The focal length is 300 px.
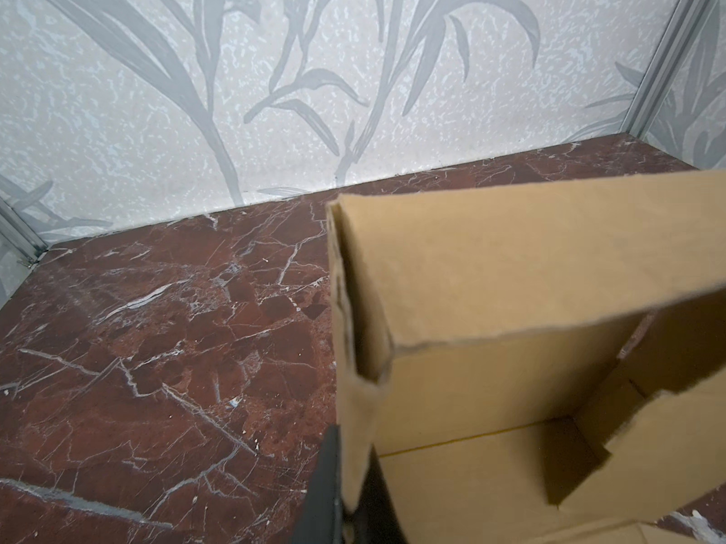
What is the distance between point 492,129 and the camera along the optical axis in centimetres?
60.9

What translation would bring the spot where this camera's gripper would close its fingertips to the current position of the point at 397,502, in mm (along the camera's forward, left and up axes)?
(65, -21, -63)

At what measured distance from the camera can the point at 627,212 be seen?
0.087 metres

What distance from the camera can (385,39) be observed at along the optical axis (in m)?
0.480

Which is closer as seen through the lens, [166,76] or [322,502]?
[322,502]

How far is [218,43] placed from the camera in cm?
43.7

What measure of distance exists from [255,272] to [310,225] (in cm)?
11.8

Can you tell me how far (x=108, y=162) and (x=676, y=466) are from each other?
2.386 feet

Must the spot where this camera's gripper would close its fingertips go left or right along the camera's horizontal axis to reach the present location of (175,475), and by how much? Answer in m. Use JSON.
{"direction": "left", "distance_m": 0.163}

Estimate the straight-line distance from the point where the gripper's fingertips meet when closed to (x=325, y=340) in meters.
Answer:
0.259

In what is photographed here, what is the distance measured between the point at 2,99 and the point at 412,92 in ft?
2.046

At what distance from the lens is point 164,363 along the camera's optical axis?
1.135 feet

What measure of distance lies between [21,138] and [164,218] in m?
0.218

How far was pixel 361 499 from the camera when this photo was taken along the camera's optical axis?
67 millimetres

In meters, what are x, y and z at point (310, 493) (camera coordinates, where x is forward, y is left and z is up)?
(0.069, 0.012, -0.046)

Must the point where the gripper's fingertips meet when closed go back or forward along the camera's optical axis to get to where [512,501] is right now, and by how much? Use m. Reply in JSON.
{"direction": "forward", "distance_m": 0.071}

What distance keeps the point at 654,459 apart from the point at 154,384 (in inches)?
16.07

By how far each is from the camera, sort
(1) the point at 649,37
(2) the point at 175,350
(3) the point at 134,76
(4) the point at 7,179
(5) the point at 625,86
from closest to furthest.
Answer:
(2) the point at 175,350, (3) the point at 134,76, (4) the point at 7,179, (1) the point at 649,37, (5) the point at 625,86

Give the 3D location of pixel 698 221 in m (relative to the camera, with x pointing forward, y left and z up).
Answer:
(0.087, -0.092, 0.013)

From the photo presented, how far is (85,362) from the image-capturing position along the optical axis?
1.165 feet

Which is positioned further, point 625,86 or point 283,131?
point 625,86

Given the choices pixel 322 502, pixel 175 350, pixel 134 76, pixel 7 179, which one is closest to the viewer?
pixel 322 502

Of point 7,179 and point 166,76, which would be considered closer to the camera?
point 166,76

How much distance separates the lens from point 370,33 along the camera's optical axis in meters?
0.471

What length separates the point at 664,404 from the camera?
12.9 centimetres

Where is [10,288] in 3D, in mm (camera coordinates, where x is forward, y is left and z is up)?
(500, 606, -26)

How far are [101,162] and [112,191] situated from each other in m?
0.049
